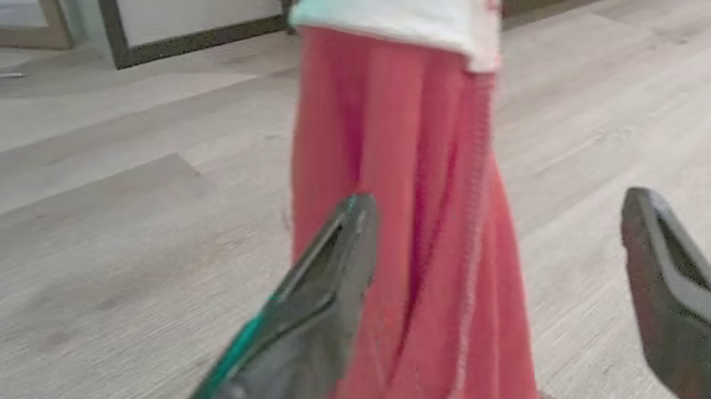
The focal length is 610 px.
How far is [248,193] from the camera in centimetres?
107.3

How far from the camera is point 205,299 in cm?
88.4

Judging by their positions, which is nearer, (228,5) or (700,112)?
(700,112)

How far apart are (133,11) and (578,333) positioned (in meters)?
1.163

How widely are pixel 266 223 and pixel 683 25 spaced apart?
140.9cm

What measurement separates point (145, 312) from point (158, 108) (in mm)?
574

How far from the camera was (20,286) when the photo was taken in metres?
0.930

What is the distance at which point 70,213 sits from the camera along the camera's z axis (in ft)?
3.464

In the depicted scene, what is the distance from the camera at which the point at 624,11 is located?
1777 millimetres

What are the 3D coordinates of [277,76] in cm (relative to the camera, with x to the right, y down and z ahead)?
(-17.1, -27.4, 143.9)

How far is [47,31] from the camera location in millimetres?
1557

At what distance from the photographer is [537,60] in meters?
1.478

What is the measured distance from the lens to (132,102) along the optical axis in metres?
1.352

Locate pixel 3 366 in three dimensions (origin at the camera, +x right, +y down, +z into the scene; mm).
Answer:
(-385, 182, 822)

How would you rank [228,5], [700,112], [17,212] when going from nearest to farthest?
[17,212] → [700,112] → [228,5]

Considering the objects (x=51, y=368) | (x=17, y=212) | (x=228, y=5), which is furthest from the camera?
(x=228, y=5)

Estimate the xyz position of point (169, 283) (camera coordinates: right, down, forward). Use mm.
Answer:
(-236, 107, 914)

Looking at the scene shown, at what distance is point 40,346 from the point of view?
84.3cm

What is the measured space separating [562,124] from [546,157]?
5.73 inches

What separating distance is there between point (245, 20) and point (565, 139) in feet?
2.881

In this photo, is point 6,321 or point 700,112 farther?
point 700,112

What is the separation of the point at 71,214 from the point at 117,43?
21.43 inches
